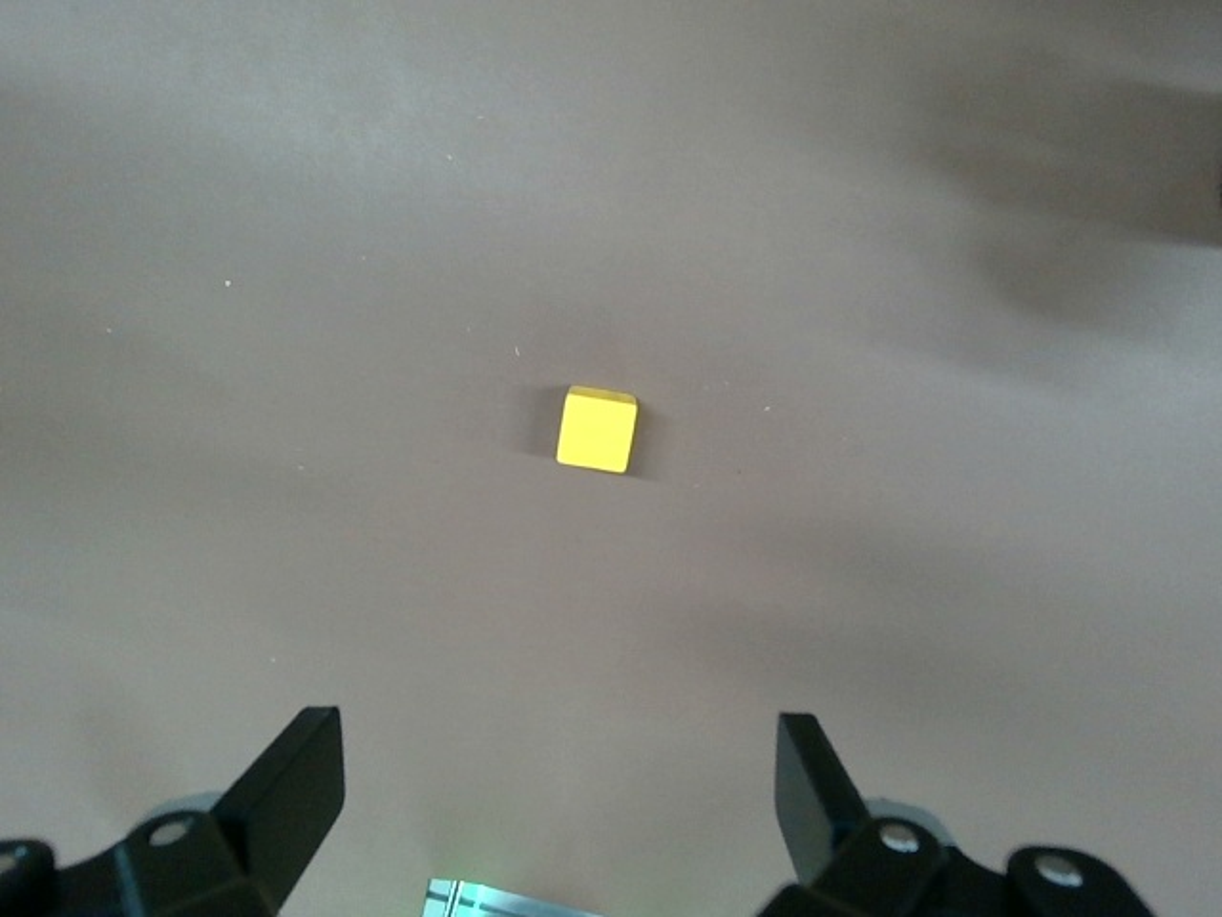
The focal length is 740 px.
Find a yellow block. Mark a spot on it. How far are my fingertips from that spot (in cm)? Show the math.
Where the fingertips would meet: at (567, 730), depth ≈ 16.4 cm
Yellow block: at (600, 419), depth ≈ 51.2 cm
Ahead = object depth − fingertip depth = 51.2 − 16.4 = 34.8 cm
Right of the fingertips ≈ 0.0 cm
Down from the fingertips ≈ -8.9 cm
Distance = √(ahead² + right² + down²) = √(34.8² + 0.0² + (-8.9)²) = 35.9 cm
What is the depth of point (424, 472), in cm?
57.8
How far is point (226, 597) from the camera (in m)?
0.608
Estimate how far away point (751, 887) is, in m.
0.655
